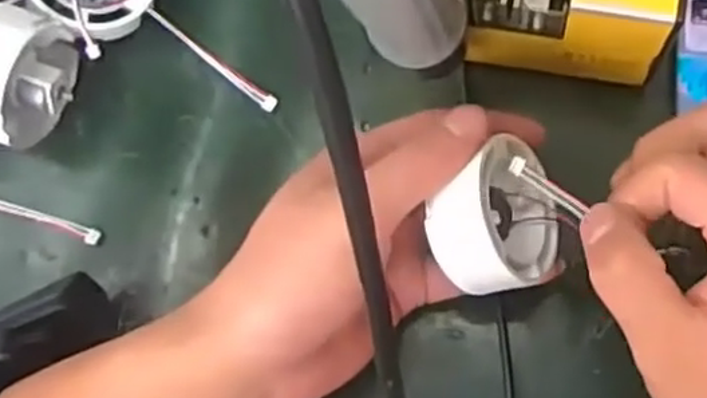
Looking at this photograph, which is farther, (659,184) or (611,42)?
(611,42)

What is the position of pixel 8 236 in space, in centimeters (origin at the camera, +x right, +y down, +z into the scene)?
(-14.7, 1.7, 40.4)

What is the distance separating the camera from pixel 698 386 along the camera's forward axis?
0.254 m

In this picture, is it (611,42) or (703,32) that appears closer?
(611,42)

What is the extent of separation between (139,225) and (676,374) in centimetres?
24.0

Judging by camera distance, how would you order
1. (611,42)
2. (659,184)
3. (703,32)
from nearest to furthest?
(659,184)
(611,42)
(703,32)

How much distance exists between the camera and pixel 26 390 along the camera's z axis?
31.4cm

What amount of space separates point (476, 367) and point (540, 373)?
0.027 metres

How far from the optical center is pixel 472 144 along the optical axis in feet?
0.950

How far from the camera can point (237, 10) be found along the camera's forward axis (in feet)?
1.391

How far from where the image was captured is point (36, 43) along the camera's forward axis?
385mm

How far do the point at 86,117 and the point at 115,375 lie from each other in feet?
0.504

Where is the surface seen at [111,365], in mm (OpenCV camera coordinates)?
(-78, 55, 301)

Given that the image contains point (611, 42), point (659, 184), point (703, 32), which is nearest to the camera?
point (659, 184)

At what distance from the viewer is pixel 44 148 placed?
410 mm

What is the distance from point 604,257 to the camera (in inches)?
10.29

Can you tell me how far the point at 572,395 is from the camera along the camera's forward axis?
0.347 meters

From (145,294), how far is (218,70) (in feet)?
0.329

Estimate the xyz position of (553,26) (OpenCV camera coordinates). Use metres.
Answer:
(0.076, -0.066, 0.320)

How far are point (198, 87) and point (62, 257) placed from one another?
9.4 cm

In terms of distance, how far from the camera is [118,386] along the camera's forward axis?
0.967ft
